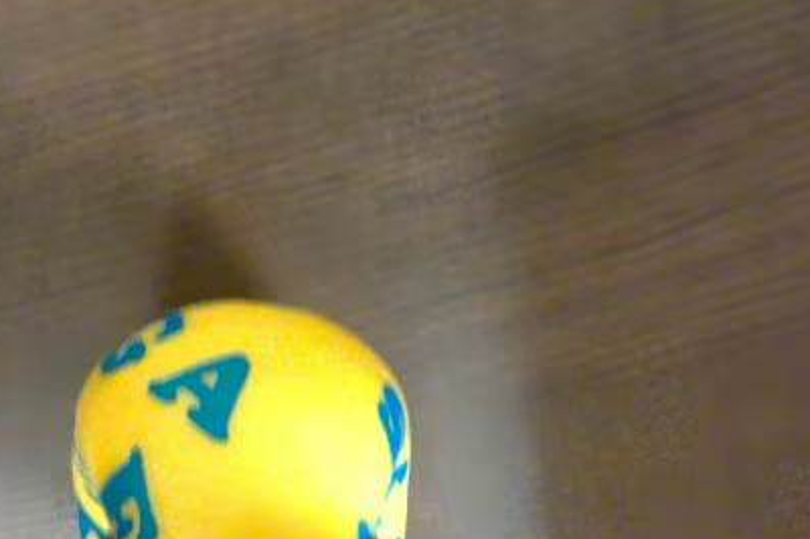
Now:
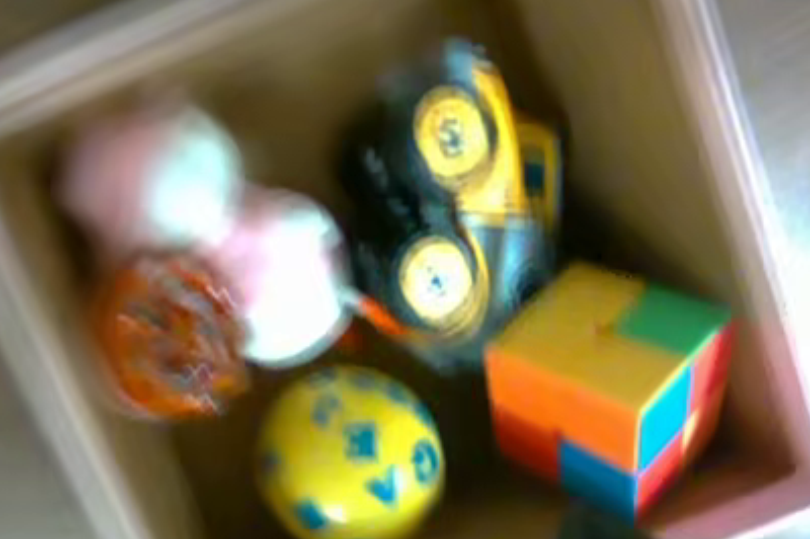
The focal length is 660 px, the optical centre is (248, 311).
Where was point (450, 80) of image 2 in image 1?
out of view
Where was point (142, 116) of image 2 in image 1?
out of view
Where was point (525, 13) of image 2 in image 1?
out of view
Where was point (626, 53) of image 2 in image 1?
out of view
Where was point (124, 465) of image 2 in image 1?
out of view
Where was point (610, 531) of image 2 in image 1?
on the gripper
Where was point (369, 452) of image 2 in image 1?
out of view
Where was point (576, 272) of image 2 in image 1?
out of view
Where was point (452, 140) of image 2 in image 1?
out of view
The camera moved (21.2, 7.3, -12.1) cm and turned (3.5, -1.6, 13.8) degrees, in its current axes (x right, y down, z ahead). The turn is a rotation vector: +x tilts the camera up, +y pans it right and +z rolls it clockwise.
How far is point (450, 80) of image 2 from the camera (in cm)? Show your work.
In image 1: out of view, so can't triangulate
Depth ≈ 20.1 cm
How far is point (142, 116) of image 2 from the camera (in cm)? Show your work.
In image 1: out of view, so can't triangulate
Depth ≈ 21.1 cm
